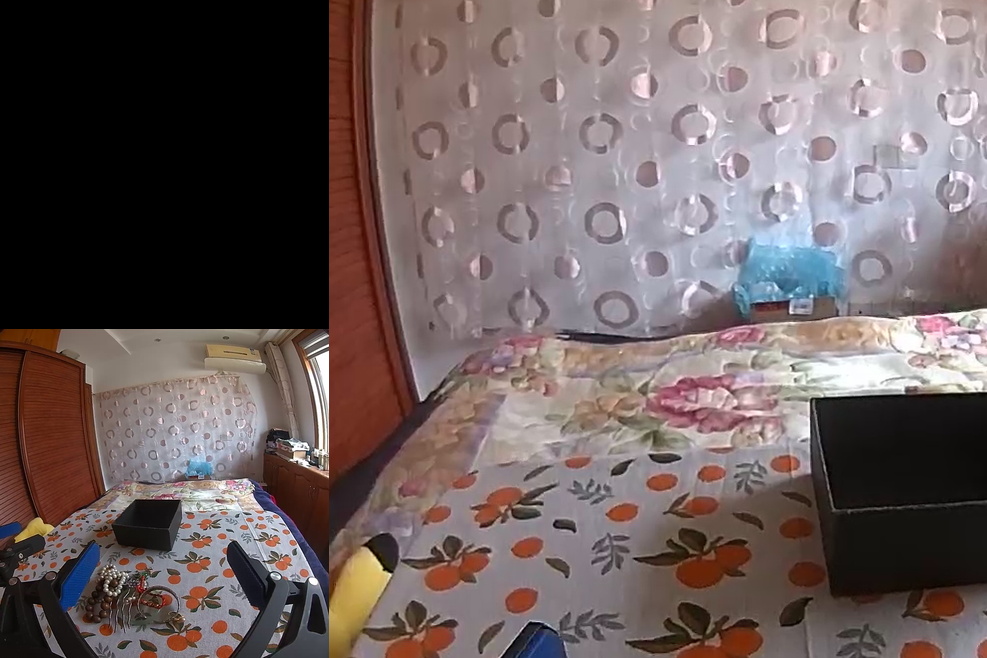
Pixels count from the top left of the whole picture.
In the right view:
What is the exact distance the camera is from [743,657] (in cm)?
25.4

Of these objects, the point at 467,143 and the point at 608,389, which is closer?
the point at 608,389

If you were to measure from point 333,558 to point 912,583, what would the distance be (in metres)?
0.757

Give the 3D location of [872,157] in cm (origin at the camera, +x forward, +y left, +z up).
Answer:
(203.3, -72.5, 63.5)

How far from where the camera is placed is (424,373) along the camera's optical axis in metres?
2.338

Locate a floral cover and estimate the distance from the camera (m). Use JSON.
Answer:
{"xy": [736, 372], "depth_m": 1.343}

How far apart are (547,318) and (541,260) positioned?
0.215m

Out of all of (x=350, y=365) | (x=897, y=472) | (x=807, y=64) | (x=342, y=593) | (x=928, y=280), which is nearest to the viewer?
(x=897, y=472)

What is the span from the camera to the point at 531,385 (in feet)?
4.395

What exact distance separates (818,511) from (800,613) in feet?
0.233

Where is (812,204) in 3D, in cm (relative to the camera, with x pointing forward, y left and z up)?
(212.3, -53.1, 45.8)

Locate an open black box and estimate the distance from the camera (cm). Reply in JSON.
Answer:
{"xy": [934, 488], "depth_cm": 35.0}

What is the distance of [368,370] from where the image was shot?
1.189m

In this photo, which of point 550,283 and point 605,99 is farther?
point 550,283

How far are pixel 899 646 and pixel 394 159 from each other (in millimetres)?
2320

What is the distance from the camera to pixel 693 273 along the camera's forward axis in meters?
2.198

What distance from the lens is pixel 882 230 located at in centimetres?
209.4

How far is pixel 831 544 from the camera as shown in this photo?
0.897 feet

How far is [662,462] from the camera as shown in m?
0.437
